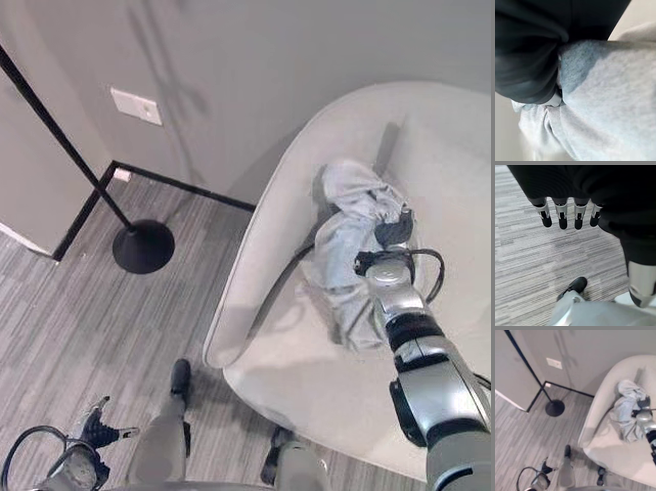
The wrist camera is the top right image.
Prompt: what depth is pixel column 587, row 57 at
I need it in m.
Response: 0.081 m.

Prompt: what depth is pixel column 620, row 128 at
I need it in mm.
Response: 80 mm.

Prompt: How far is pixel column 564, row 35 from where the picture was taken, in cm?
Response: 6.7 cm.

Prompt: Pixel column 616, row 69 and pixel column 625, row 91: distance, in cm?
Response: 1.5 cm.

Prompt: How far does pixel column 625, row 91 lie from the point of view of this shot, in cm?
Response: 7.4 cm.

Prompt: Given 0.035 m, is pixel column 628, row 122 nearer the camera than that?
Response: No.

